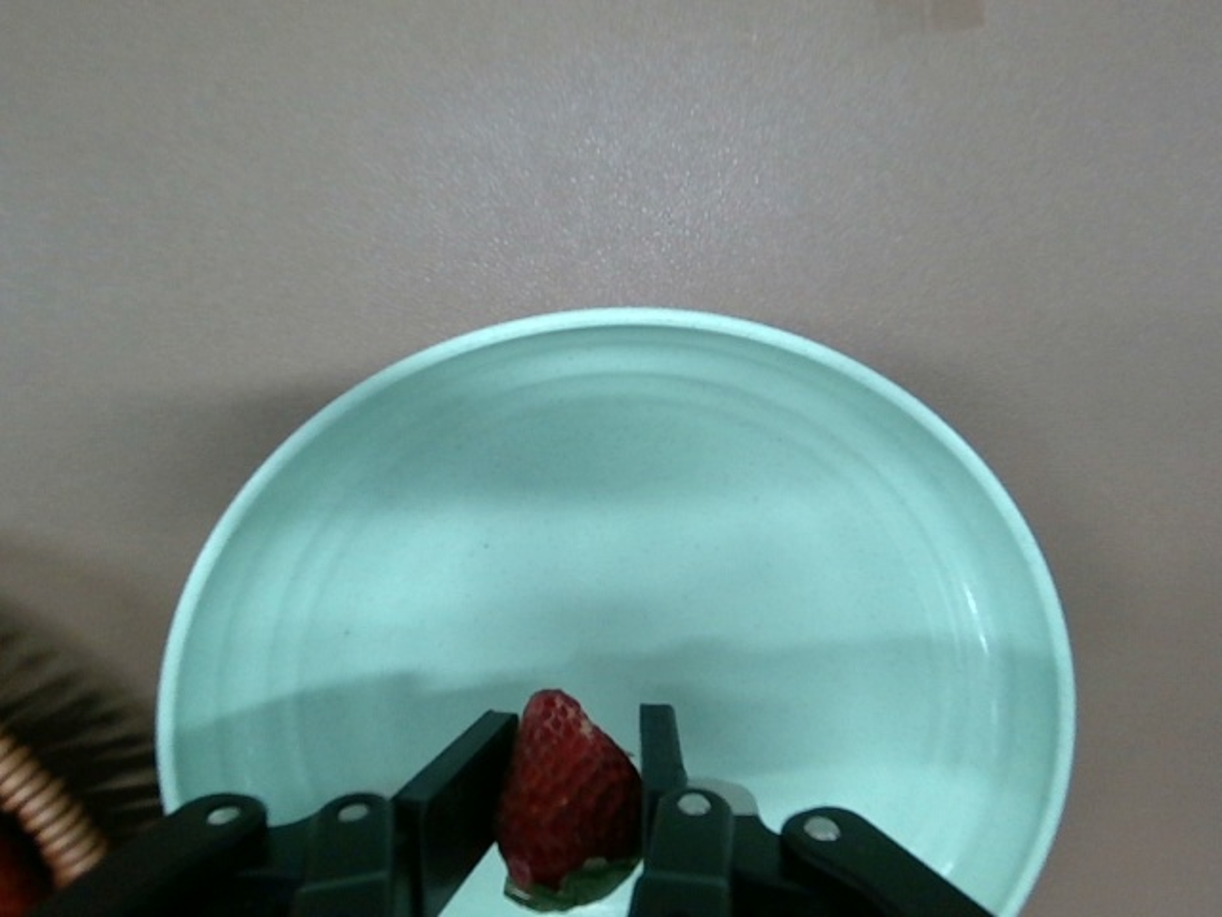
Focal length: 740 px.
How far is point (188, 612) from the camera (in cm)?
14.7
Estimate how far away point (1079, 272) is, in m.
0.17
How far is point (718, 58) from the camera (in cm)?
15.5
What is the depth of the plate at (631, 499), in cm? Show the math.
True size: about 17.9 cm
Edges: (212, 531), (1068, 643)
Size in the image = sqrt((1068 - 212)^2 + (643 - 531)^2) = 863 px
Depth = focal length * true size / size in the image = 740 * 17.9 / 863 = 15.3 cm
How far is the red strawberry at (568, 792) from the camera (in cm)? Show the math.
True size: about 3.2 cm
Edges: (568, 696), (568, 874)
Size in the image = 874 - 696 = 178 px
Depth = focal length * true size / size in the image = 740 * 3.2 / 178 = 13.3 cm
